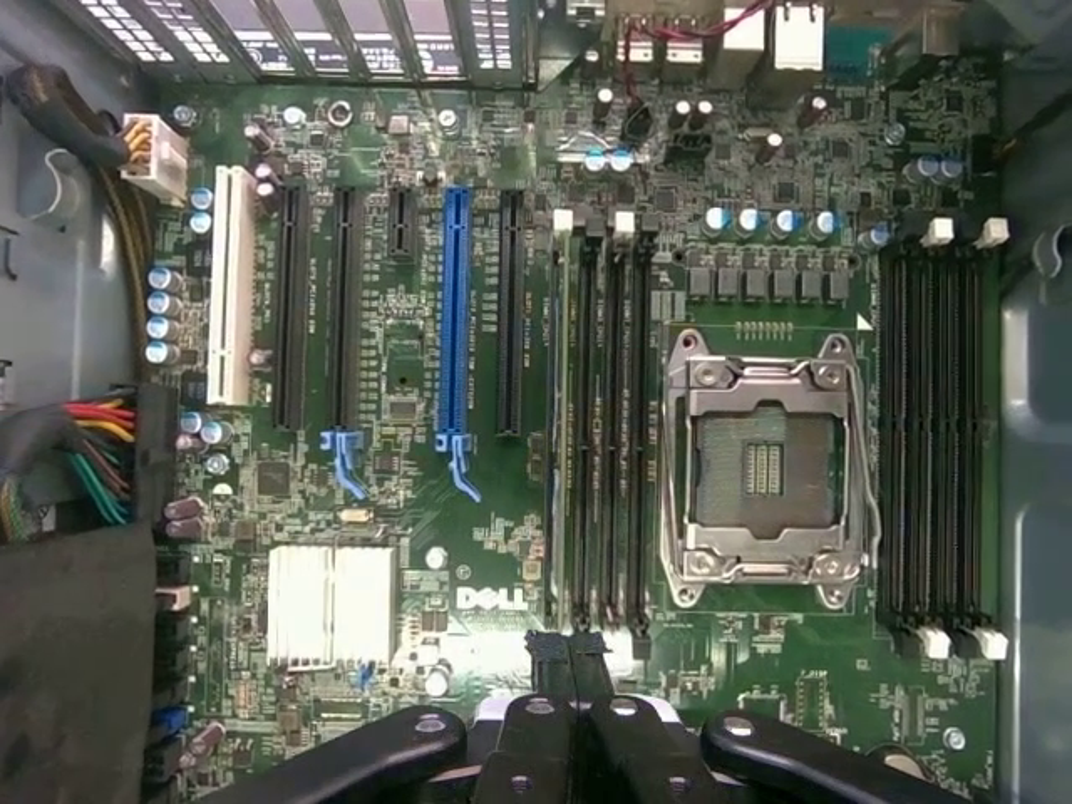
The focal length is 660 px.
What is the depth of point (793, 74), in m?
0.230
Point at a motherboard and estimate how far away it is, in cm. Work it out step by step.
Location: (553, 359)
Opposite edges: (183, 428), (994, 425)
Size in the image = √((994 − 183)² + (428 − 425)²) = 811 px
Real size ≈ 30.7 cm
Depth = focal length × real size / size in the image = 660 × 30.7 / 811 = 25.0 cm
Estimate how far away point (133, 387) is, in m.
0.228
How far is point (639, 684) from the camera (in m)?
0.248
